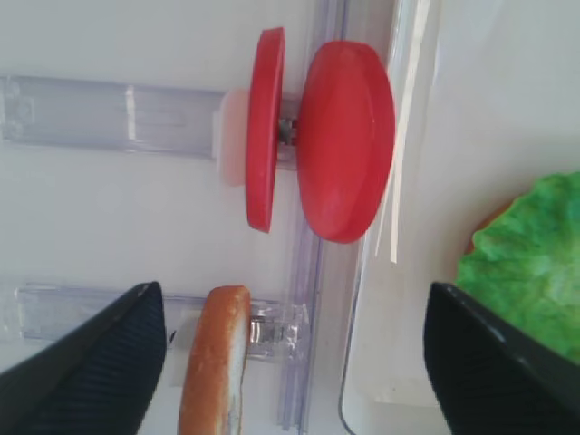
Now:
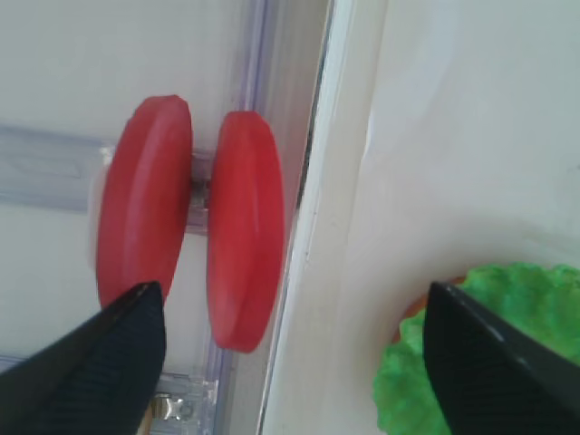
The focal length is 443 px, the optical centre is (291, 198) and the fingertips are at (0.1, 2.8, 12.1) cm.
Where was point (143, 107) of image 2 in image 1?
[265, 37]
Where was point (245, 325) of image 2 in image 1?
[356, 217]
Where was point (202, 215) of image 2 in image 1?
[289, 151]
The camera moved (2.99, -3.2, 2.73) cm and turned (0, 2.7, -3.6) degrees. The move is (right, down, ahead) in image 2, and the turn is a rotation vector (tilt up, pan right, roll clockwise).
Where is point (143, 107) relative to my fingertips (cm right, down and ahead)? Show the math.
Same point in image 1: (265, 37)
Lens distortion: small
Corrected for the turn = (265, 37) rotated by (0, -2.7, 3.6) degrees = (254, 34)
Shift in x = 254 - 143 = 111 px
Pixels from centre = 254 - 291 = -37 px
Depth = (focal length * move right - pixels from centre * move ahead) / shift = (443 * 2.99 - (-37) * 2.73) / 111 = (1324.57 - (-101.01)) / 111 = 1425.58 / 111 = 12.8 cm
Right of the camera = (x - centre x) * depth / focal length = (143 - 291) * 12.8 / 443 = -4.3 cm
Down from the camera = (y - centre y) * depth / focal length = (107 - 198) * 12.8 / 443 = -2.6 cm
From the fingertips = (right, down, depth) - fingertips = (-4.3, -2.6, 12.8) - (0.1, 2.8, 12.1) = (-4.4, -5.4, 0.7) cm
Is that point where the fingertips would close? no
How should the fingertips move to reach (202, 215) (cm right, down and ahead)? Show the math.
Same point in image 1: (289, 151)
Lens distortion: small
Corrected for the turn = (289, 151) rotated by (0, -2.7, 3.6) degrees = (271, 150)
Shift in x = 271 - 202 = 69 px
Pixels from centre = 271 - 291 = -20 px
Depth = (focal length * move right - pixels from centre * move ahead) / shift = (443 * 2.99 - (-20) * 2.73) / 69 = (1324.57 - (-54.6)) / 69 = 1379.17 / 69 = 20.0 cm
Right of the camera = (x - centre x) * depth / focal length = (202 - 291) * 20.0 / 443 = -4.0 cm
Down from the camera = (y - centre y) * depth / focal length = (215 - 198) * 20.0 / 443 = 0.8 cm
From the fingertips = (right, down, depth) - fingertips = (-4.0, 0.8, 20.0) - (0.1, 2.8, 12.1) = (-4.1, -2.0, 7.9) cm
Is that point where the fingertips would close? no
